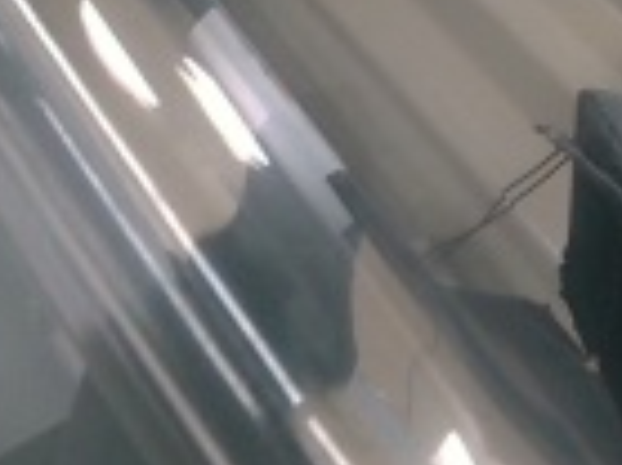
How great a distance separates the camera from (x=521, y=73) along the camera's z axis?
141.5 cm

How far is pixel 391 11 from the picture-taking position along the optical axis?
4.977ft

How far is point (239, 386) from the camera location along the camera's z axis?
2.55 inches

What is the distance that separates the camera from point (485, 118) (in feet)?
4.81
